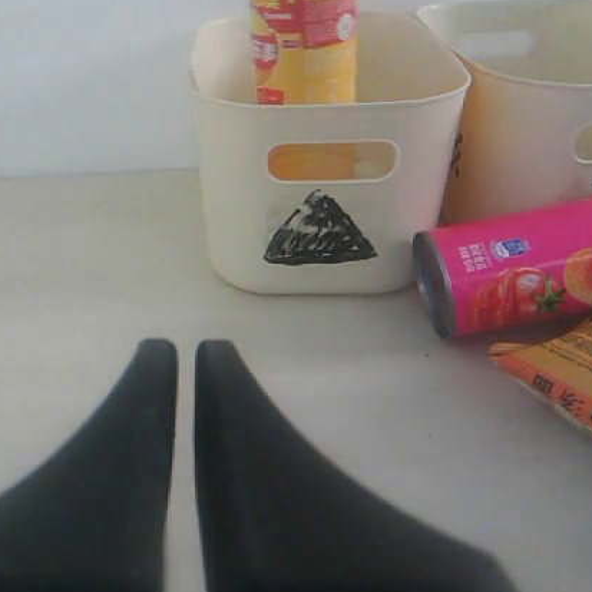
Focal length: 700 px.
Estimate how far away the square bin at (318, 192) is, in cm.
43.9
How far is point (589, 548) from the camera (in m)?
0.312
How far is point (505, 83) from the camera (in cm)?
43.9
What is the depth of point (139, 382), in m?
0.098
